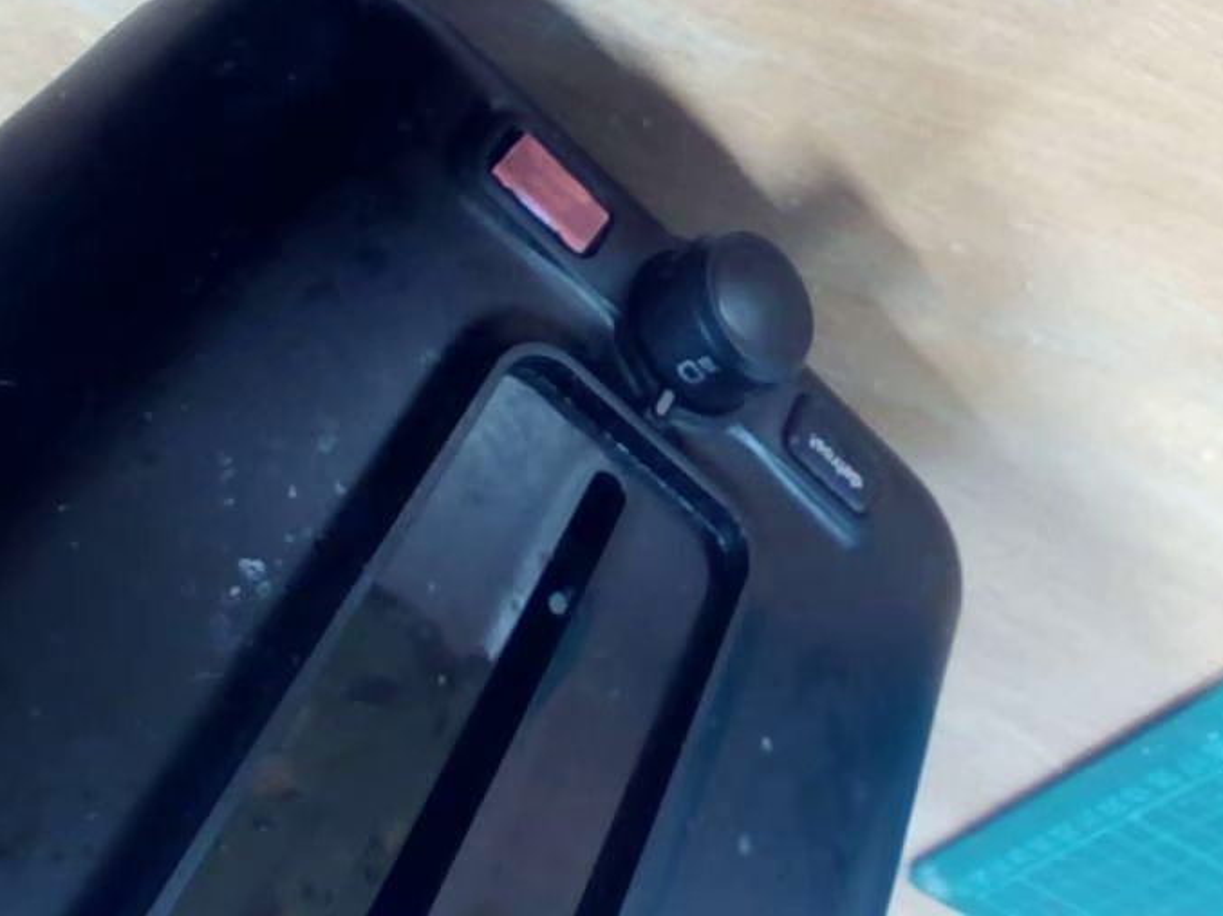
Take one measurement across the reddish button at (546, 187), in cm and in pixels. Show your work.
True size ≈ 2.7 cm
Edges: (504, 149), (600, 237)
Size in pixels = √((600 - 504)² + (237 - 149)²) = 130 px
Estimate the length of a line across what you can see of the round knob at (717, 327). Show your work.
True size ≈ 3.6 cm
Edges: (674, 247), (754, 393)
Size in pixels = √((754 - 674)² + (393 - 247)²) = 166 px
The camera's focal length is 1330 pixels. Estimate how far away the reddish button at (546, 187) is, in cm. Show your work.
Distance = focal length × true size / size in pixels = 1330 × 2.7 / 130 = 27.6 cm
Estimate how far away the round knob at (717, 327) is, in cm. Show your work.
Distance = focal length × true size / size in pixels = 1330 × 3.6 / 166 = 28.8 cm
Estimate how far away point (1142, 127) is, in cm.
29.6
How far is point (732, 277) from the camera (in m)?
0.28
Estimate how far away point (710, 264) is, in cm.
28.3
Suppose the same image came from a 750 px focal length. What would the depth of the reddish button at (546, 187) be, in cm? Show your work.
Distance = focal length × true size / size in pixels = 750 × 2.7 / 130 = 15.6 cm
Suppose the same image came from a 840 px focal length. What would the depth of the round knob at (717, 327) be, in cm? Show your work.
Distance = focal length × true size / size in pixels = 840 × 3.6 / 166 = 18.2 cm
